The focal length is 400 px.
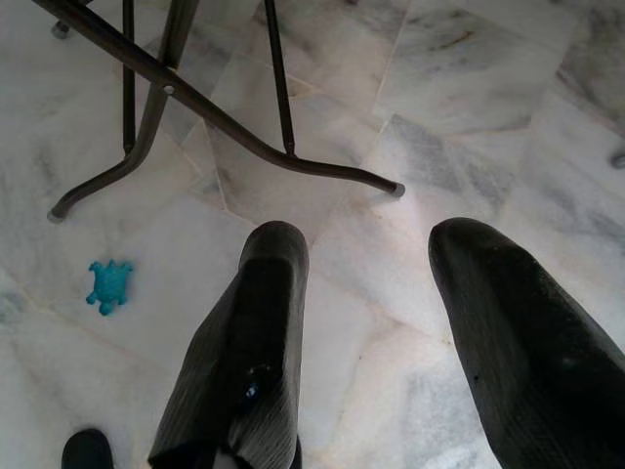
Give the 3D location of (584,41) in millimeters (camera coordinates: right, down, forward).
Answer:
(607, -425, 884)

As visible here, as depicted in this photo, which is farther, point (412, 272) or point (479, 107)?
point (479, 107)

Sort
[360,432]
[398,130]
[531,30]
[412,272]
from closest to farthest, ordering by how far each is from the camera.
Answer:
[360,432] < [412,272] < [398,130] < [531,30]

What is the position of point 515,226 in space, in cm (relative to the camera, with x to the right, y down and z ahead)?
(38.4, -0.9, 75.1)

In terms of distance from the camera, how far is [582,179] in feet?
2.62

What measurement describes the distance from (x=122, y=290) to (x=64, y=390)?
0.581 feet

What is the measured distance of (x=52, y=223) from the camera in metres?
0.71

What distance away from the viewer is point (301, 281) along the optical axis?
87 millimetres

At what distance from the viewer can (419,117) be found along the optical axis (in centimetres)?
81.7

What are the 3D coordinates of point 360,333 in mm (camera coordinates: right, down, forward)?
(79, 175, 670)

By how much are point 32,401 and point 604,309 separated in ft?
3.23

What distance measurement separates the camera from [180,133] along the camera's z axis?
2.544 ft

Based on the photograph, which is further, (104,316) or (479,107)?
(479,107)

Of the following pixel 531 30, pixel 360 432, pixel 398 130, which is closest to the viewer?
pixel 360 432

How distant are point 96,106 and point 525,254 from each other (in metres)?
0.92

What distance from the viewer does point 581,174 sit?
2.634ft

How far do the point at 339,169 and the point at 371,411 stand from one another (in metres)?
0.40

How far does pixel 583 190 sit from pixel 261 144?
0.66 metres

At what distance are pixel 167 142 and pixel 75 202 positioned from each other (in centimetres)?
20.4

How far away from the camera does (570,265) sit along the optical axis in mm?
732

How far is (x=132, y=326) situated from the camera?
25.92 inches

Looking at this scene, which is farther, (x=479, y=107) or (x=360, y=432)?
(x=479, y=107)

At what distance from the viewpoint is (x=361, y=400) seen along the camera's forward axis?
0.64 metres
